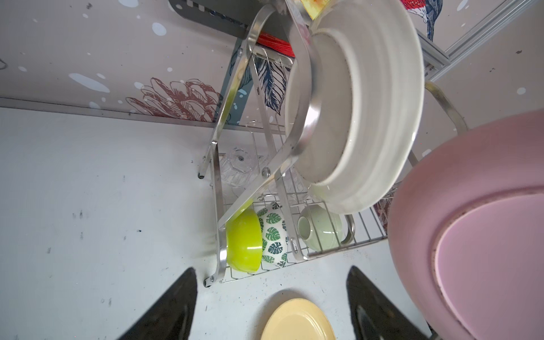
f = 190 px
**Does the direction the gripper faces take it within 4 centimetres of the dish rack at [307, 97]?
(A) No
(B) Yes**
A

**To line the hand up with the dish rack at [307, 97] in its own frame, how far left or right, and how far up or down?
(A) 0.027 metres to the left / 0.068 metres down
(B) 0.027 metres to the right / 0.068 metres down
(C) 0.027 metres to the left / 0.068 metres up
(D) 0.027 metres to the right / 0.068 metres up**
D

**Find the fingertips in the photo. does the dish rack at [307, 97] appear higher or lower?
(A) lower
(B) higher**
B

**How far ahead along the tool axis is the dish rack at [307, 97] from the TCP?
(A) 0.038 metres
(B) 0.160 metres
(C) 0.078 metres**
C

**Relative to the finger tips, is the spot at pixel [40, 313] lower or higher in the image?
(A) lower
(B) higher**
A

